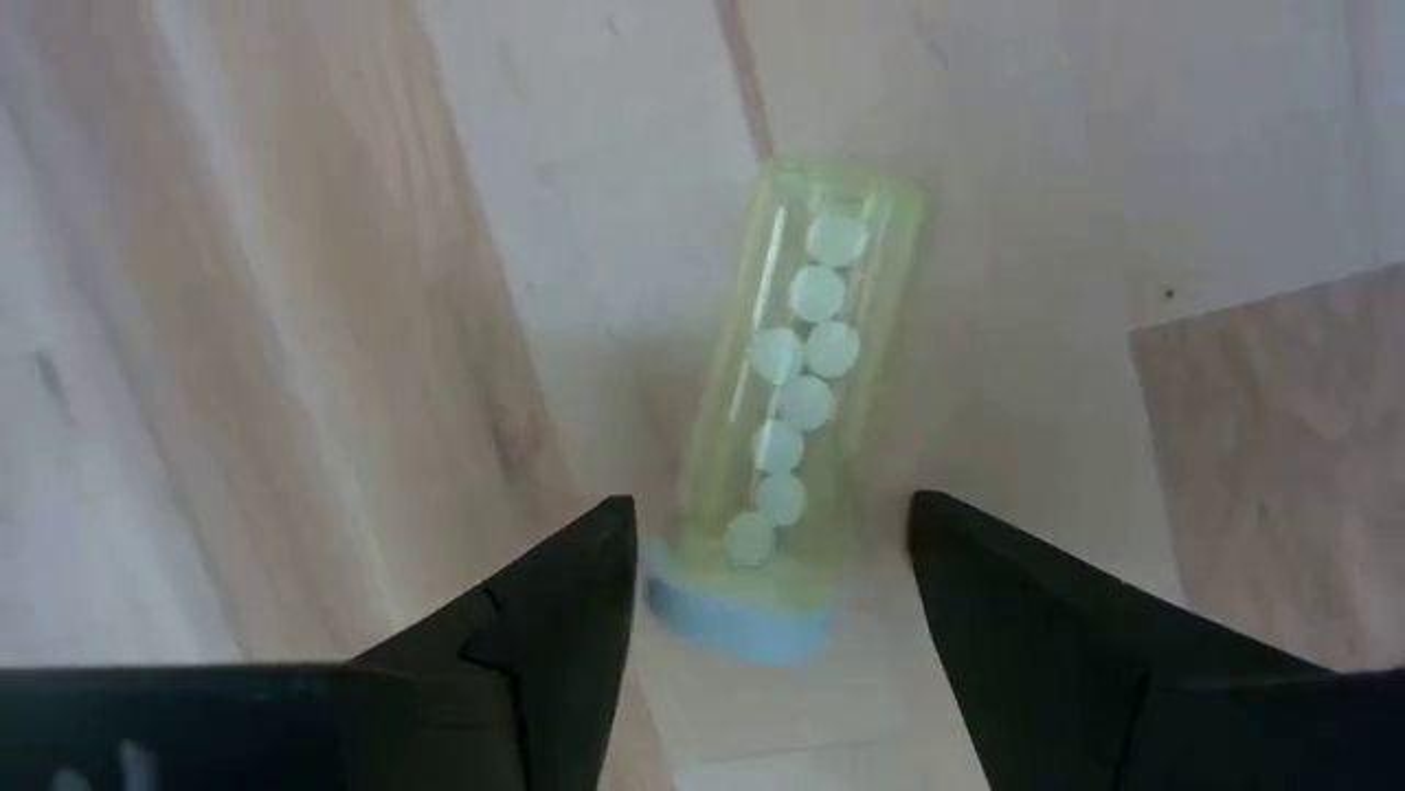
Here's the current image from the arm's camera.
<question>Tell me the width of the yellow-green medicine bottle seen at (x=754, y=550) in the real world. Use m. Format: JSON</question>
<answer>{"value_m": 0.024}</answer>
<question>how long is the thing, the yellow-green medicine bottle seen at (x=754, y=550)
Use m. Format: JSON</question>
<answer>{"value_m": 0.073}</answer>
